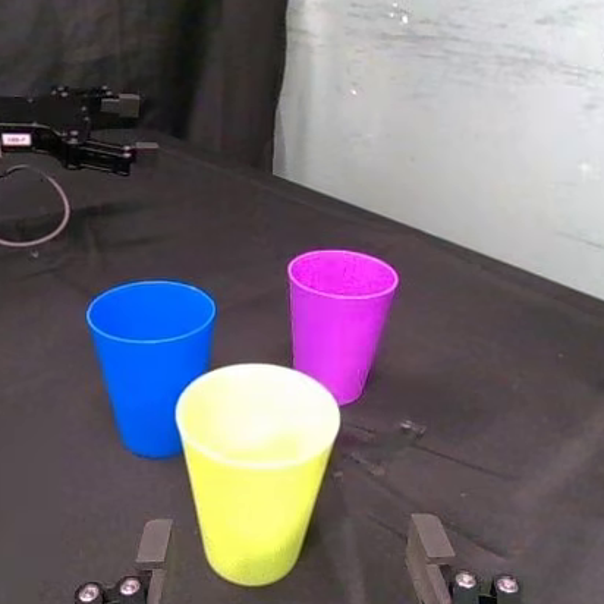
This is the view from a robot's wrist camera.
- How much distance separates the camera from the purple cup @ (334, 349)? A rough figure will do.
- 332mm.
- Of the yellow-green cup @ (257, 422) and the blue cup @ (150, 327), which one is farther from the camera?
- The blue cup.
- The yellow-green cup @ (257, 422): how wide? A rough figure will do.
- 54mm.
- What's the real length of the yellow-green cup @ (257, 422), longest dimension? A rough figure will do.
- 92mm.
